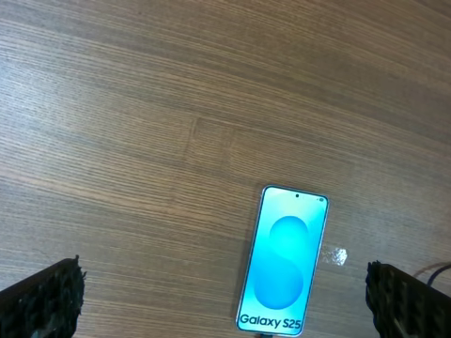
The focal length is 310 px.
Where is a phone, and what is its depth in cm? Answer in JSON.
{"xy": [293, 209], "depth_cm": 30.1}
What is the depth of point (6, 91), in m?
0.256
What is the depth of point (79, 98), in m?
0.268
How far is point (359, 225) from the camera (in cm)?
32.6
